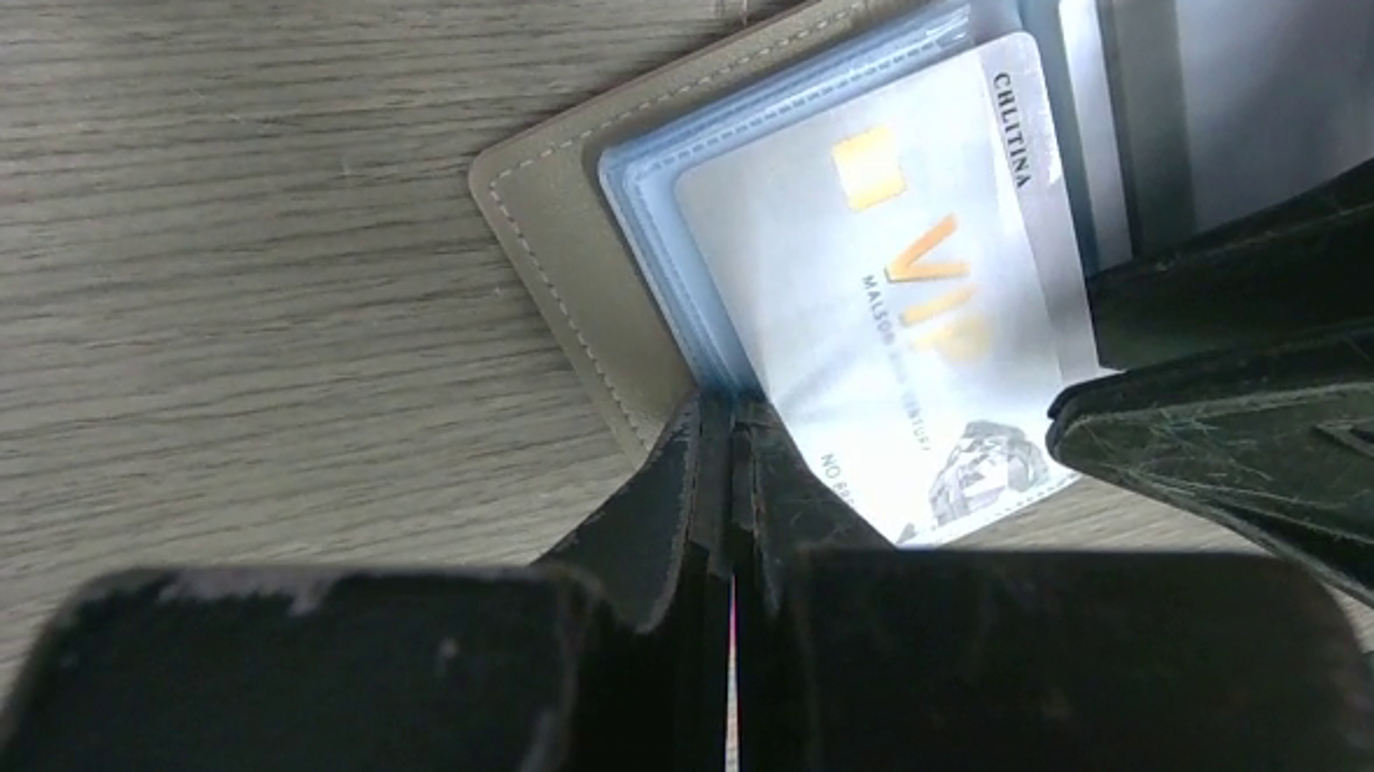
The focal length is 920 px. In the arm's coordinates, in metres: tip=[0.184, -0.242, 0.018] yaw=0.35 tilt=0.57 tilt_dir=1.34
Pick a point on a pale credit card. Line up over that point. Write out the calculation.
Pale credit card: pixel (910, 334)
Where the gripper would land: (715, 398)
Error right in the picture ≈ 0.027 m
Error up in the picture ≈ 0.016 m
Picture right, in the arm's axes = (cos(yaw), sin(yaw)) = (cos(0.35), sin(0.35)) = (0.939, 0.343)
Picture up, in the arm's axes = (-sin(yaw), cos(yaw)) = (-0.343, 0.939)
Move = error right × picture right + error up × picture up = 0.027 × (0.939, 0.343) + 0.016 × (-0.343, 0.939) = (0.020, 0.024) m
Target = tip + move = (0.184, -0.242) + (0.020, 0.024) = (0.204, -0.218) m
Length of the move = √(0.020² + 0.024²) = 0.031 m
Lined up to begin with (within 0.02 m)? 0.031 ≥ 0.02, so no
